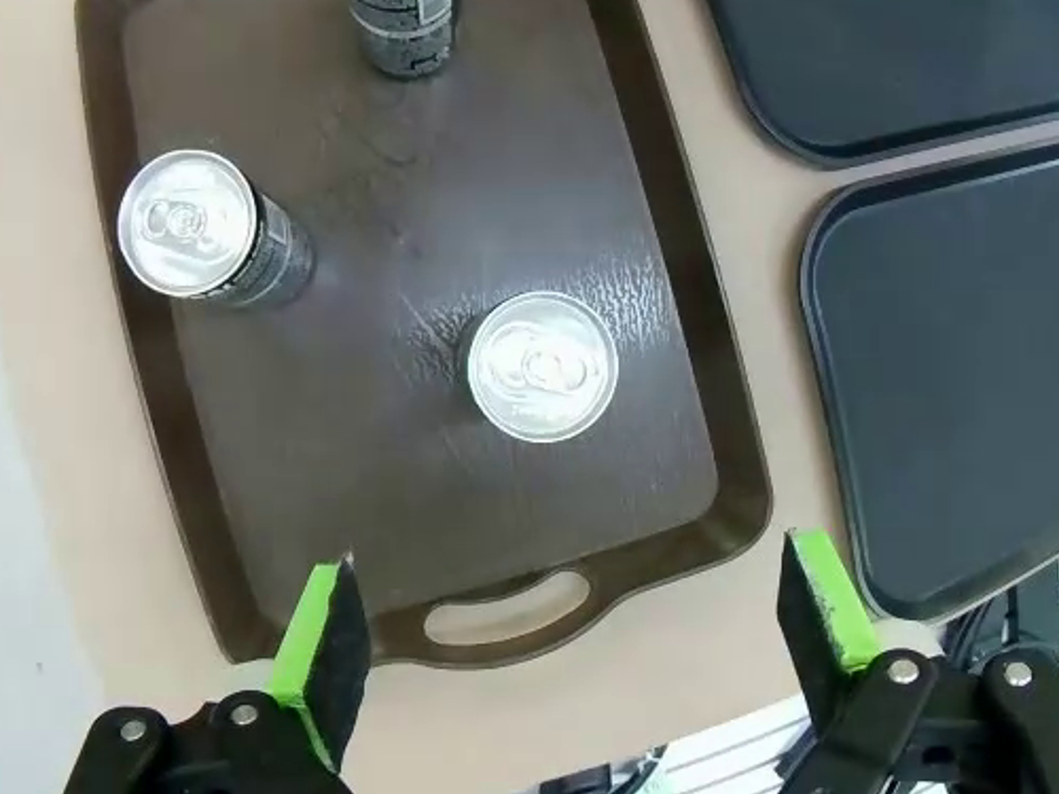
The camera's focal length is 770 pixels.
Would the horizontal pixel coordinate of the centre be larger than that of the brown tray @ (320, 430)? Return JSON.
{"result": "yes"}

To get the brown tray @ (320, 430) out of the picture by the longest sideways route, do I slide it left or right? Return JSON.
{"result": "right"}

